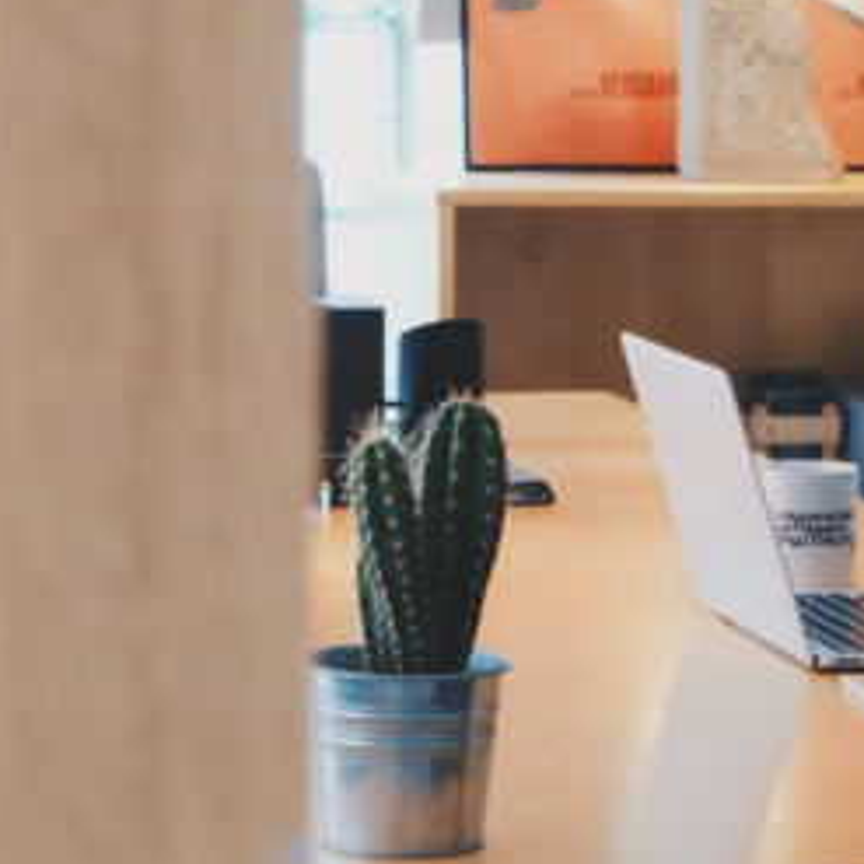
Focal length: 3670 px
The galvanized metal pot has a depth from the camera of 1.97 meters.
When the laptop and the white stone sculpture are compared by distance to the camera, the closer is the laptop.
